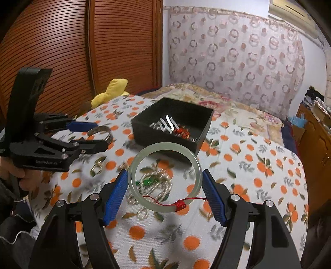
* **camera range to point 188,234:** 5.1 in.
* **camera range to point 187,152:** 5.0 in.
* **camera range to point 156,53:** 44.2 in.
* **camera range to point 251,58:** 49.5 in.
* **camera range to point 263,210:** 2.3 in.
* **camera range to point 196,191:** 4.2 in.
